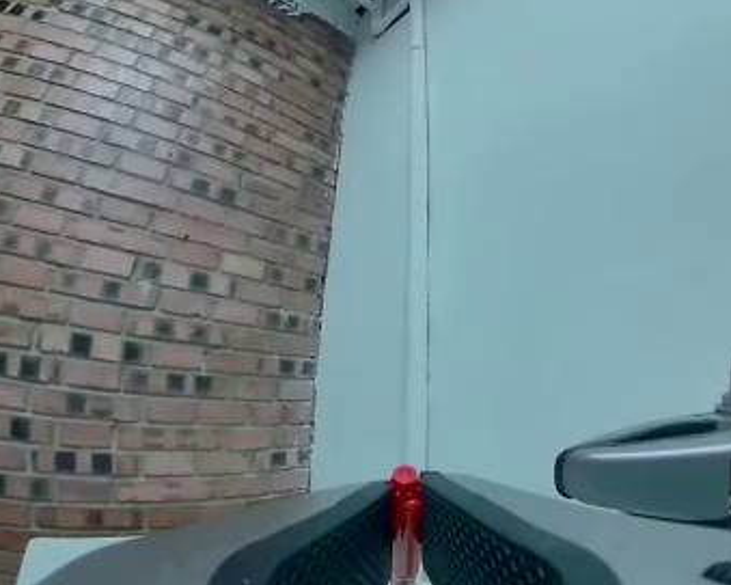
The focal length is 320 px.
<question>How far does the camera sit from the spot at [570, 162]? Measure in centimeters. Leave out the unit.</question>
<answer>45.5</answer>
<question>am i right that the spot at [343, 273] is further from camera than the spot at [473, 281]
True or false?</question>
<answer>True</answer>
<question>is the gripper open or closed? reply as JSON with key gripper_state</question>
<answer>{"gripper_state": "closed"}</answer>
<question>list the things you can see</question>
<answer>A brick wall, a pale wall with a white vertical pipe, gripper fingers, a red-tipped stick-like object, and a grey object on the right.</answer>
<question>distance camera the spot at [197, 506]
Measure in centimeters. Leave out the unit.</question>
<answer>62.1</answer>
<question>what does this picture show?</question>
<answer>A wrist camera view of a gripper pinching a thin red-tipped object, with a brick wall on the left and a pale wall with a white vertical pipe behind.</answer>
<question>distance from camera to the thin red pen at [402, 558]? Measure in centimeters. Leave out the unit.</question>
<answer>9.3</answer>
